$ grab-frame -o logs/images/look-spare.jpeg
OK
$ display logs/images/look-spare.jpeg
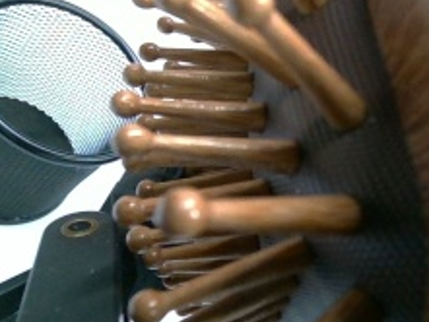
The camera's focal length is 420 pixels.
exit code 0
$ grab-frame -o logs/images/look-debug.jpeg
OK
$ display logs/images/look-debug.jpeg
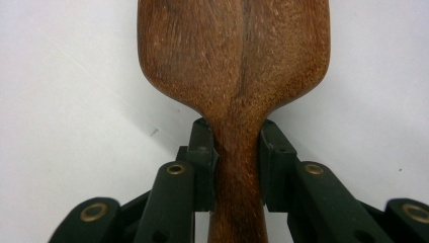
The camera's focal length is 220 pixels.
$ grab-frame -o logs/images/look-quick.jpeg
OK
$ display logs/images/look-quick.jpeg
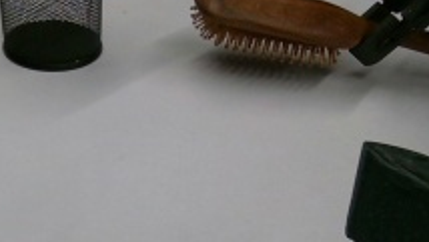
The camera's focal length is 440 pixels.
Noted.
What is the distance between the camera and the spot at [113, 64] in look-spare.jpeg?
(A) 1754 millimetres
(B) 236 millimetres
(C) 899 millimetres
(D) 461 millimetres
B

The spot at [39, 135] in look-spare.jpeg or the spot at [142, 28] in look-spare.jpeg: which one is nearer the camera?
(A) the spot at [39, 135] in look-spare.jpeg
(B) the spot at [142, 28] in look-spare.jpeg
A

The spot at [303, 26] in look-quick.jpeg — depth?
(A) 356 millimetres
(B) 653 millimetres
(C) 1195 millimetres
A

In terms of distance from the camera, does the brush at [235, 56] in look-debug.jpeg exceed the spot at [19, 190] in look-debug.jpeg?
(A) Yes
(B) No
B

